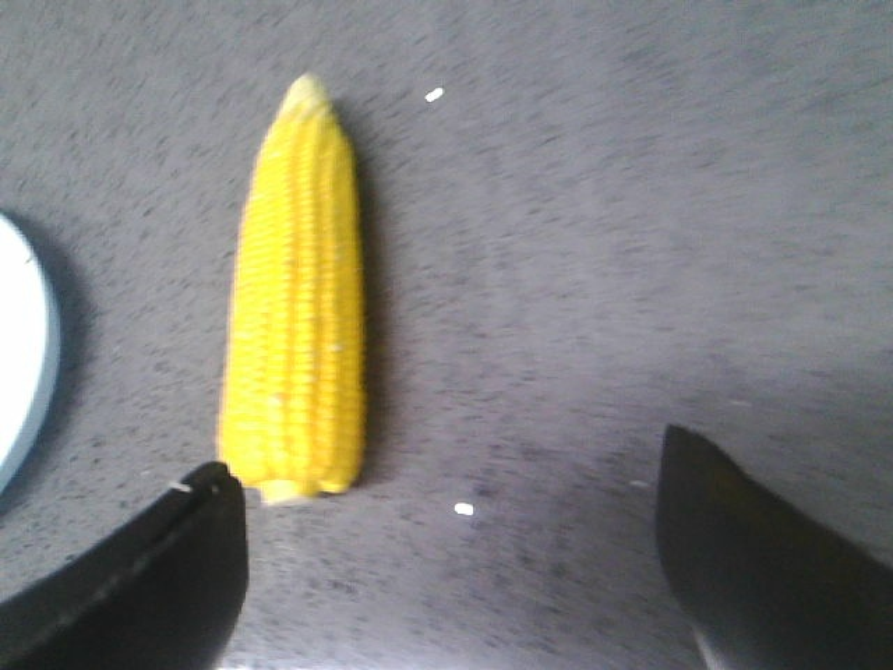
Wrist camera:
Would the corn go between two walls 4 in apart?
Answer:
yes
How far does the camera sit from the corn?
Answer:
9.2 in
